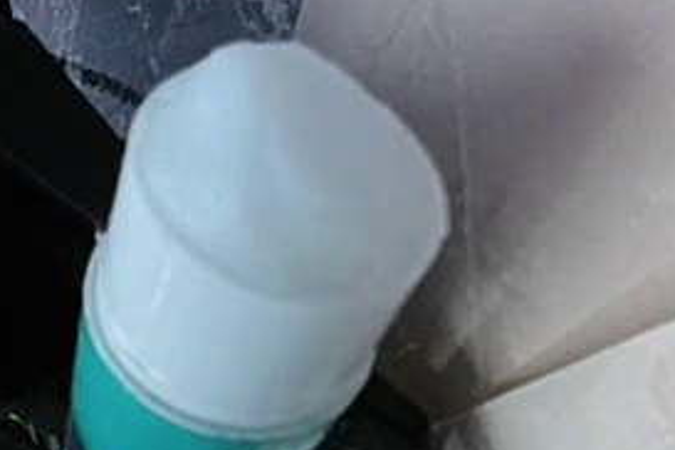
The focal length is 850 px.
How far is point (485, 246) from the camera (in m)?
0.087
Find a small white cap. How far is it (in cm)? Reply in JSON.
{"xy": [280, 211], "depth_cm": 4.7}
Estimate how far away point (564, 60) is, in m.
0.077
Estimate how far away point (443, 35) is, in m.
0.091
